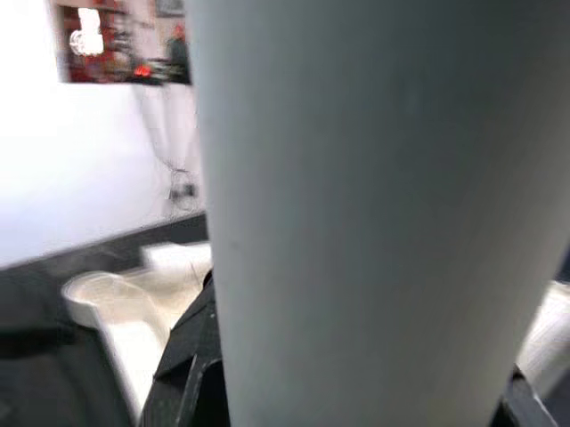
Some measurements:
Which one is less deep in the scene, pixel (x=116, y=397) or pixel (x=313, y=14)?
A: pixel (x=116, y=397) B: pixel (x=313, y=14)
B
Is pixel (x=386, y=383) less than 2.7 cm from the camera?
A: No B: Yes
A
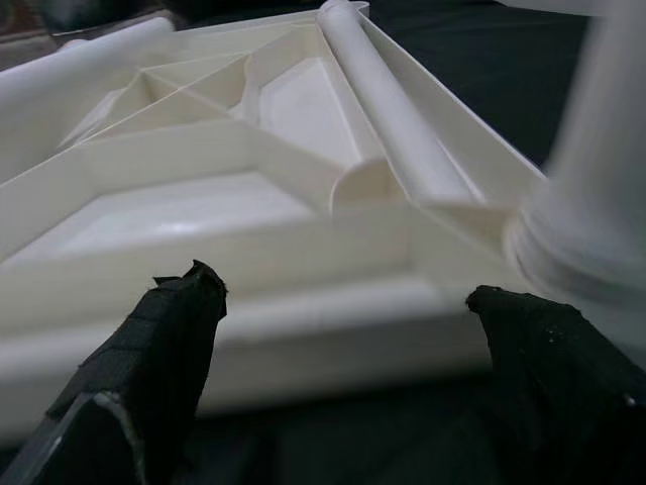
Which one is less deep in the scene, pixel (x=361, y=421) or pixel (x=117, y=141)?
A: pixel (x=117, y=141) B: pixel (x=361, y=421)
B
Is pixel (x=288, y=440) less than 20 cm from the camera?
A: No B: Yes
B
